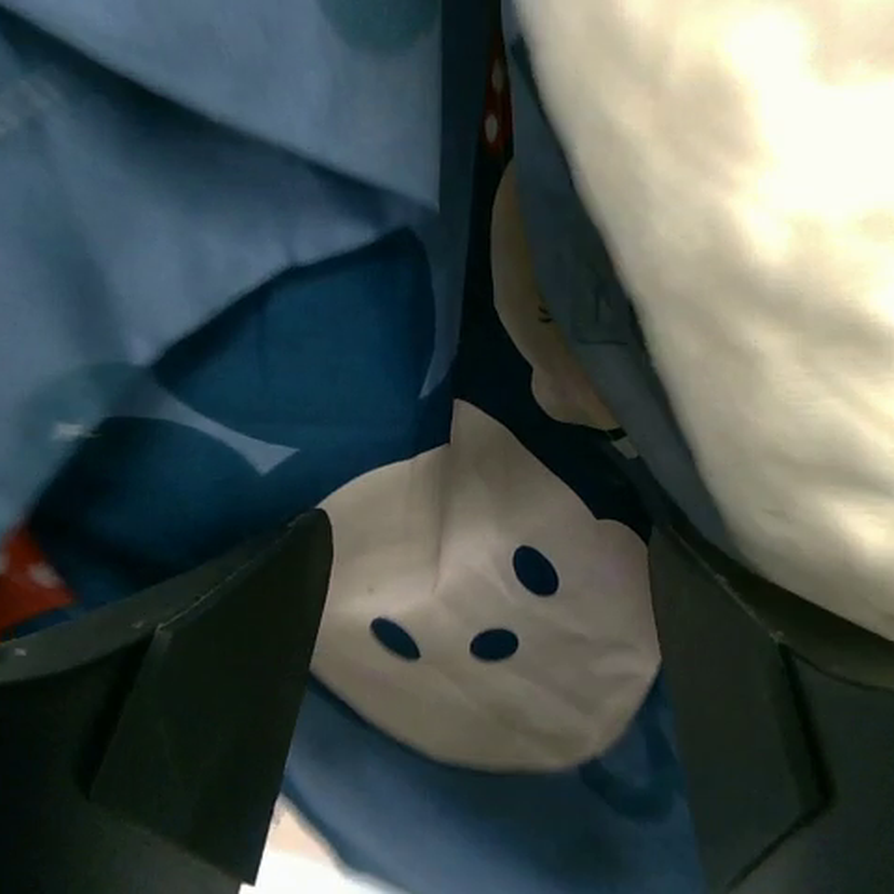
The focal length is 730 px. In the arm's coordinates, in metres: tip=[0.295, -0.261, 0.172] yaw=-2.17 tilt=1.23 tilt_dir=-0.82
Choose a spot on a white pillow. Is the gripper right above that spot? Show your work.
White pillow: at (848, 196)
Where the gripper would land: (486, 535)
Error right in the image ≈ -0.017 m, ignoring height (the point only appears right of the landing spot because of the viewpoint)
Error up in the image ≈ 0.016 m
Image right, in the arm's axes = (cos(yaw), sin(yaw)) = (cos(-2.17), sin(-2.17)) = (-0.564, -0.826)
Image up, in the arm's axes = (-sin(yaw), cos(yaw)) = (0.826, -0.564)
Move = error right × image right + error up × image up = -0.017 × (-0.564, -0.826) + 0.016 × (0.826, -0.564) = (0.023, 0.005) m
Target = tip + move = (0.295, -0.261) + (0.023, 0.005) = (0.318, -0.256) m
Length of the move = √(0.023² + 0.005²) = 0.024 m
Lined up (within 0.02 m)? 0.024 ≥ 0.02, so no
